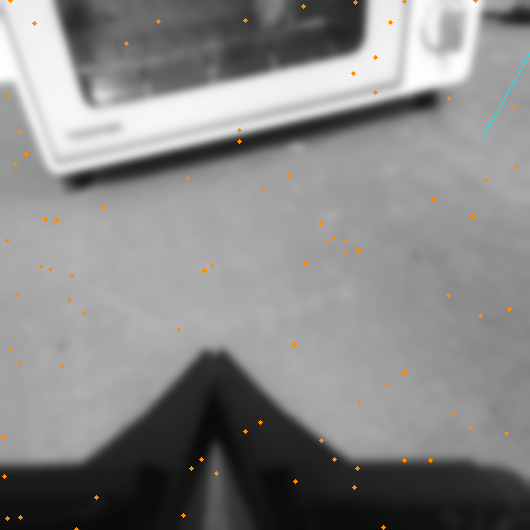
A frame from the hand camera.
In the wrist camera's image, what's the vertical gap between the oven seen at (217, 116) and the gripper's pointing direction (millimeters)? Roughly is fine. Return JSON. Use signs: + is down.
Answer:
{"down_mm": -43}
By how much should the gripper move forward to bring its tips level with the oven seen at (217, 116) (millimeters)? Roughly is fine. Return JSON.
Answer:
{"estimate_mm": 311}
